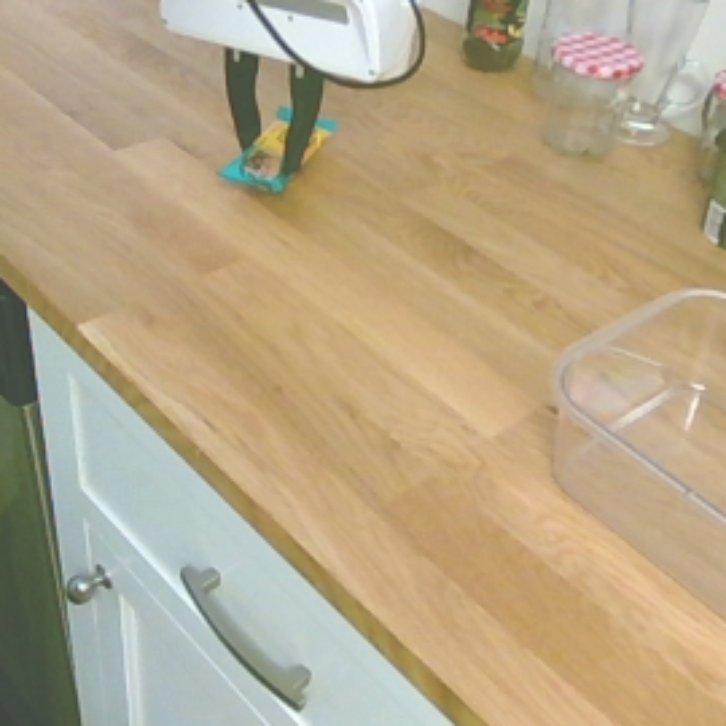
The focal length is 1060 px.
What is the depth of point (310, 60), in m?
0.799
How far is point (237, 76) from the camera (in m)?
0.845
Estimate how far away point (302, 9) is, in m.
0.785
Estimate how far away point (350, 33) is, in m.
0.773
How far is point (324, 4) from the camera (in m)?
0.775
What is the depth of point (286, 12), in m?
0.790
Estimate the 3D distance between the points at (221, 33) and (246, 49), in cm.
2.2
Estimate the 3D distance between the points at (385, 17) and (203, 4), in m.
0.154
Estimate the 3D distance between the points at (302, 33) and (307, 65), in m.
0.027
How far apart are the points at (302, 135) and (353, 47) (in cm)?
10.0
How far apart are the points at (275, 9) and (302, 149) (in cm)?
11.7
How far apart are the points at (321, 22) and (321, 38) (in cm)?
1.2
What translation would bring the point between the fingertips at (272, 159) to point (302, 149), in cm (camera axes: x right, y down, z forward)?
2.6, -0.6, -1.8
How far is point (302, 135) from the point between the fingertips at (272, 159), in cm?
4.3
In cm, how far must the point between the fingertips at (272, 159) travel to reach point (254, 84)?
6.4
